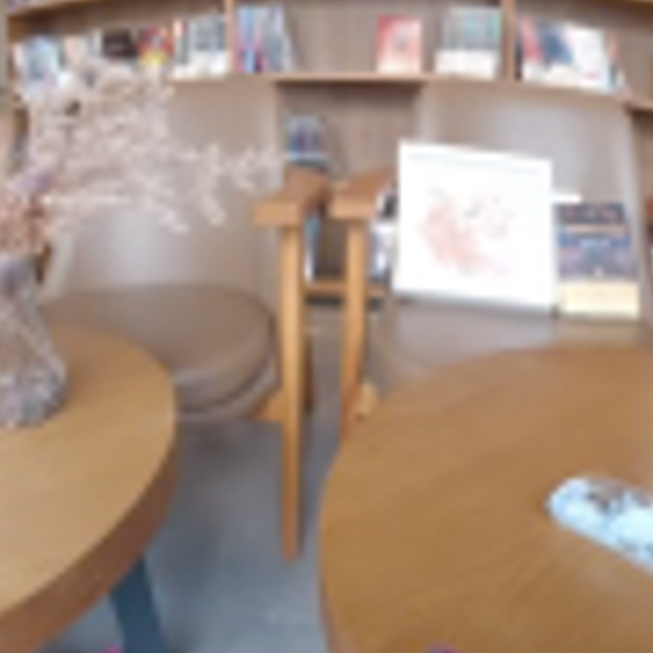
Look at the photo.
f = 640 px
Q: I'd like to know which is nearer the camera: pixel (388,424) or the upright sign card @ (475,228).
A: pixel (388,424)
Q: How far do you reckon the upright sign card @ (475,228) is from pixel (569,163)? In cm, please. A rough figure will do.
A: around 26 cm
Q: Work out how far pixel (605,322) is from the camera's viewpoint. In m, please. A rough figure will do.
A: around 1.05 m
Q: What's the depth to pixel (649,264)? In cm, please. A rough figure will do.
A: around 110 cm
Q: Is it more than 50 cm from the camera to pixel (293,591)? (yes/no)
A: yes
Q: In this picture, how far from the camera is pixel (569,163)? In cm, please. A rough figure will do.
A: around 116 cm
